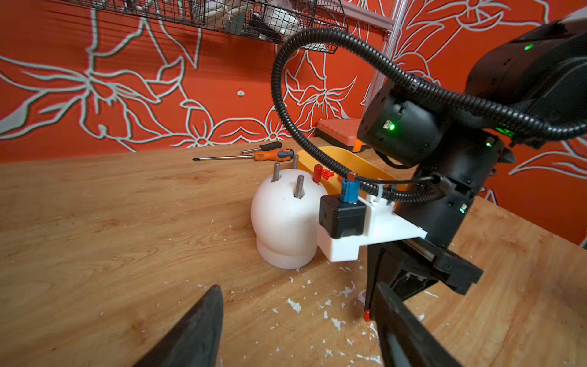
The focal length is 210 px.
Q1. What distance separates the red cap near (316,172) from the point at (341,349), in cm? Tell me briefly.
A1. About 18.9 cm, straight-line.

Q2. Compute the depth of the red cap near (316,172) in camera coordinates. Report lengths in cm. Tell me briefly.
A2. About 27.6 cm from the camera.

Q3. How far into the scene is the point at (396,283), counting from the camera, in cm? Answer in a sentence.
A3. The camera is 20.4 cm from the point at (396,283).

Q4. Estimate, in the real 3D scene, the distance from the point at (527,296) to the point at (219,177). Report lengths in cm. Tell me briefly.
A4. Approximately 57.4 cm.

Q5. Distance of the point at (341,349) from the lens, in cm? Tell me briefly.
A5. Somewhere near 22.2 cm.

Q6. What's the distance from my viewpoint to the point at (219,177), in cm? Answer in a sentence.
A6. The point at (219,177) sits about 45.8 cm away.

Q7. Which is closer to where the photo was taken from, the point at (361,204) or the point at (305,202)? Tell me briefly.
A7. Closer: the point at (361,204)

